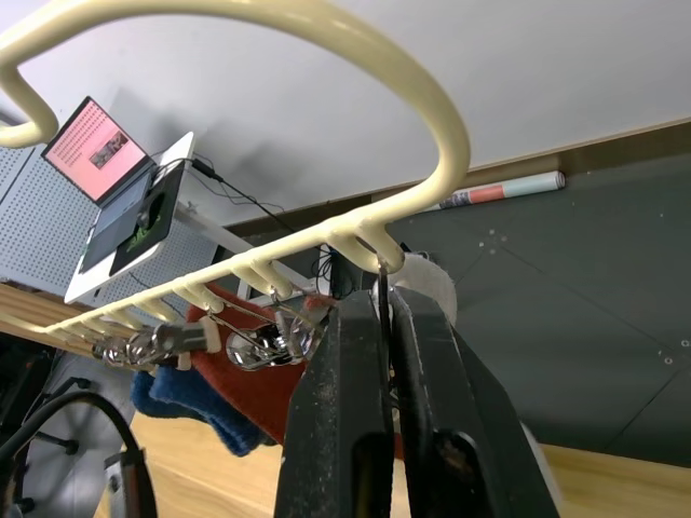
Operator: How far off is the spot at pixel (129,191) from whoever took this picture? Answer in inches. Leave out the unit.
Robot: 46.0
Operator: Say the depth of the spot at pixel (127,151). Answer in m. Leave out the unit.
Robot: 1.186
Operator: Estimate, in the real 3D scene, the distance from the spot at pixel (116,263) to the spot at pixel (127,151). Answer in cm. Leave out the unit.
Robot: 38.0
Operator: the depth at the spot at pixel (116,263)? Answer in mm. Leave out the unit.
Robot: 986
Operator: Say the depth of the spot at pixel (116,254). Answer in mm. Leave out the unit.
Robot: 1017
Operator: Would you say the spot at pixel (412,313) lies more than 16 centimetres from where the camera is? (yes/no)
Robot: no
